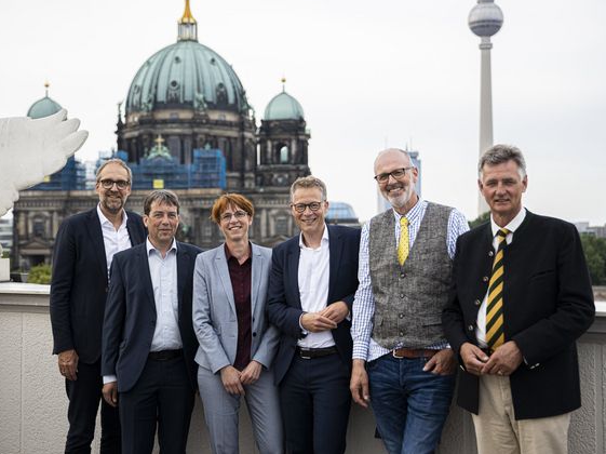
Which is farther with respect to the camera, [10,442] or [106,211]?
[10,442]

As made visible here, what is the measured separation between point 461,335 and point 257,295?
103 cm

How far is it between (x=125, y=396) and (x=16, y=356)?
140 cm

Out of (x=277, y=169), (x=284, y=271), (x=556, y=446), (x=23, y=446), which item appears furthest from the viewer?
(x=277, y=169)

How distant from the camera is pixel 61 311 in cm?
411

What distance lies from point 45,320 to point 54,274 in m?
0.75

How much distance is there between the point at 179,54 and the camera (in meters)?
63.2

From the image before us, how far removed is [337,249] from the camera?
374cm

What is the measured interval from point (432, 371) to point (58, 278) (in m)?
1.93

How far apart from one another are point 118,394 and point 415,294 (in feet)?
5.12

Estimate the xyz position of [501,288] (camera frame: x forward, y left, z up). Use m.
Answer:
(3.18, -0.76, -0.23)

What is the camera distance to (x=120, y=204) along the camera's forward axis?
14.0 ft

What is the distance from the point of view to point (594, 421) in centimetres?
358

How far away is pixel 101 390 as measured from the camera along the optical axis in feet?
13.8

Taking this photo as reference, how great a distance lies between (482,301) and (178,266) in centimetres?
151

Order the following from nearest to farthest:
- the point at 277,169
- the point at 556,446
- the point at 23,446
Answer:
the point at 556,446 < the point at 23,446 < the point at 277,169

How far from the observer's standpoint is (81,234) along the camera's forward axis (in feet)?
13.8

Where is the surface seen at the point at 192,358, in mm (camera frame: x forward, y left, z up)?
(3920, 523, -623)

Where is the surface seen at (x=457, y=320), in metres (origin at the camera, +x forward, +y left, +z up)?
(3.29, -0.61, -0.37)

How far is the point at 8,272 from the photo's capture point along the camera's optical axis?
559cm

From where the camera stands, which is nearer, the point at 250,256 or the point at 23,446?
the point at 250,256

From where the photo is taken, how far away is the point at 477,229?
3.35m
